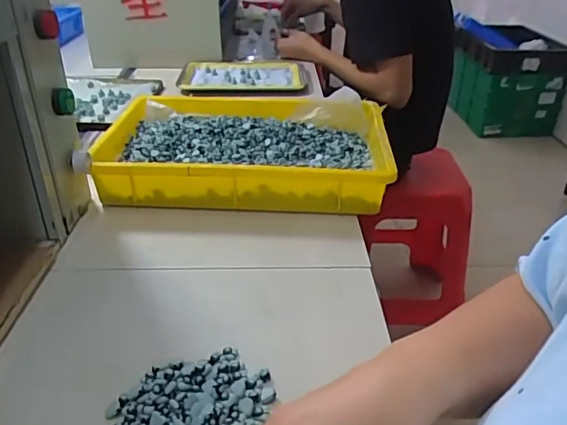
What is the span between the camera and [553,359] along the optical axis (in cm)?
25.0

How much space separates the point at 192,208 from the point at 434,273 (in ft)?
4.12

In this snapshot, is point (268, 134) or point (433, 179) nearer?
point (268, 134)

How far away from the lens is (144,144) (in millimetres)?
701

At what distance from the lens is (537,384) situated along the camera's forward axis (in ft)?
0.83

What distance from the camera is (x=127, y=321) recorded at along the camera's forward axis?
18.40 inches

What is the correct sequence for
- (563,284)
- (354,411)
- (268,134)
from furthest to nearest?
(268,134)
(563,284)
(354,411)

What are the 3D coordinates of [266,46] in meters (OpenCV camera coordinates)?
(-0.045, -0.440, 1.350)

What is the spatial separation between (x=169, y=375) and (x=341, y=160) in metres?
0.42

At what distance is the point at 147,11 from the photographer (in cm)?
110.8

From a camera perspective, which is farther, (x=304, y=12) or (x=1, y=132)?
(x=304, y=12)

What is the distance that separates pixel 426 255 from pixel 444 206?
42.6 centimetres

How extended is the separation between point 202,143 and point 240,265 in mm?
267

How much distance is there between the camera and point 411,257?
5.756 ft

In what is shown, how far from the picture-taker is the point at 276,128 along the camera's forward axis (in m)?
0.76

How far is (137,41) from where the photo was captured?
125.0 centimetres

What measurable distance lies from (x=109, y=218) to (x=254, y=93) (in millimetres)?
483

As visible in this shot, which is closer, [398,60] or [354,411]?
[354,411]

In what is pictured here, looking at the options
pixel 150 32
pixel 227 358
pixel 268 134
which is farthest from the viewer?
pixel 150 32

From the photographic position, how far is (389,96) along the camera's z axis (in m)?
1.06

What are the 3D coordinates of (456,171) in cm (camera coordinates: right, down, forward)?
(44.5, -10.5, 131.6)

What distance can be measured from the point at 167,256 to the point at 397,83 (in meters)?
0.70

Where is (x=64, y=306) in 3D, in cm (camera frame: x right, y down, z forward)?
(-20.9, 9.1, 48.4)
